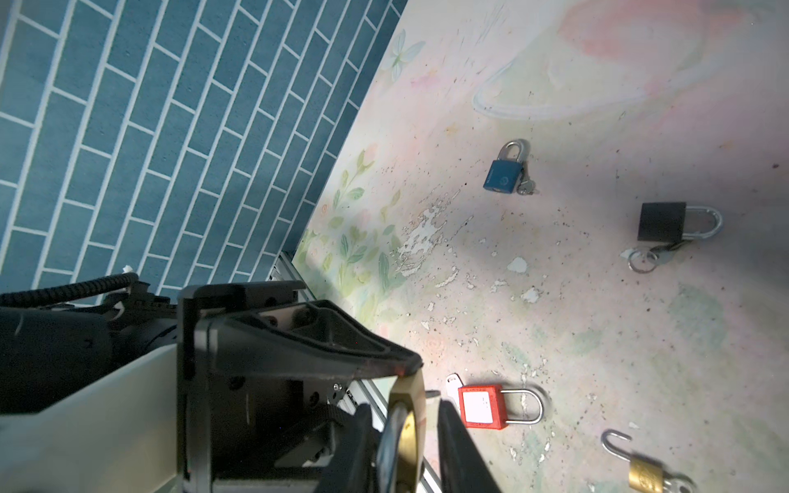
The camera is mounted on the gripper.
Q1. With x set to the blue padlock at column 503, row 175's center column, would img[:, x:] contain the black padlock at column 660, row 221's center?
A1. Yes

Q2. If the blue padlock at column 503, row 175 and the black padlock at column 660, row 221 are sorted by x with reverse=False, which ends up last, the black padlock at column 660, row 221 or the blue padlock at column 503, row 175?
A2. The black padlock

